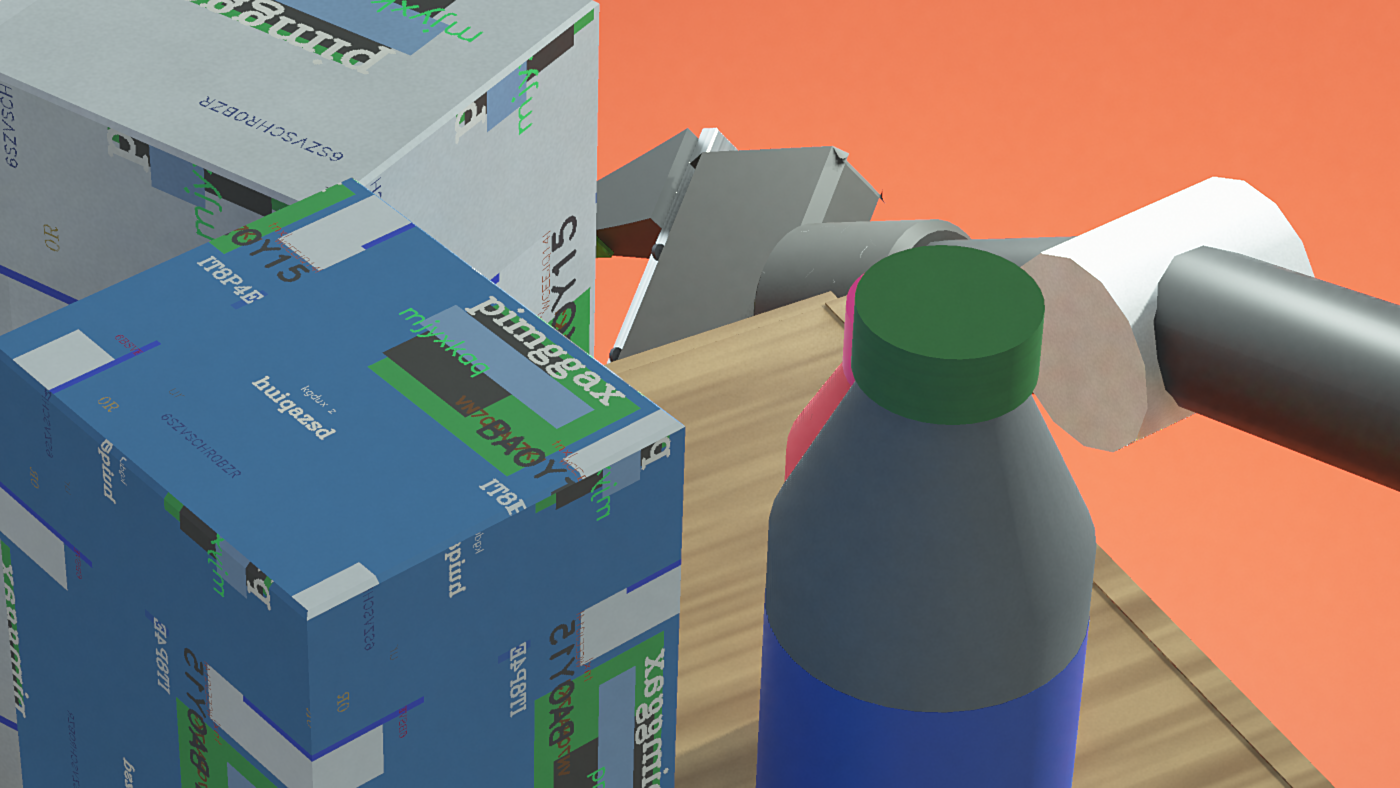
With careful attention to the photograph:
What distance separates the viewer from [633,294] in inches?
56.90

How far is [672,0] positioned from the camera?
1.58 metres

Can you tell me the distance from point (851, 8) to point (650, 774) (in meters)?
0.95

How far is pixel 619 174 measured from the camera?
1278 mm

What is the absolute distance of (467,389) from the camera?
616 mm

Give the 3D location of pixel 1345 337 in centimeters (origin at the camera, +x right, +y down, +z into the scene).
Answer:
(14.9, -1.3, 103.4)

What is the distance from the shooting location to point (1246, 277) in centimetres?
108.2

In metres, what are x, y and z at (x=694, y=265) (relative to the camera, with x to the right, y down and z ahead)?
(-0.002, -0.035, 1.230)

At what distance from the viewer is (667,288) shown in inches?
48.46

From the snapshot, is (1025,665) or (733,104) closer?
(1025,665)

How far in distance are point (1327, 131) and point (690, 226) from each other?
0.36 metres

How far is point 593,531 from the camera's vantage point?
24.02 inches

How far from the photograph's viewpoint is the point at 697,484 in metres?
0.91

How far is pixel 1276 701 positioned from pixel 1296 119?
0.30m

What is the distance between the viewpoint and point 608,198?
1275mm

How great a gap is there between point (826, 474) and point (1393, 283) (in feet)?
2.53

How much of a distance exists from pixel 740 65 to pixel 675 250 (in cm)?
32.3

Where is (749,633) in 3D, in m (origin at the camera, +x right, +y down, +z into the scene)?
(0.010, 0.047, 0.877)

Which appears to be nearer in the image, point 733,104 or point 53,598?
point 53,598

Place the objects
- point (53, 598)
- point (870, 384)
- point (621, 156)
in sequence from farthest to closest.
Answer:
point (621, 156), point (870, 384), point (53, 598)

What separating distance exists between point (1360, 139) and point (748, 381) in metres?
0.63

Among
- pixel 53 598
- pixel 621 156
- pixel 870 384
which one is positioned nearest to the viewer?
pixel 53 598

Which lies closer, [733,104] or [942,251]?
[942,251]
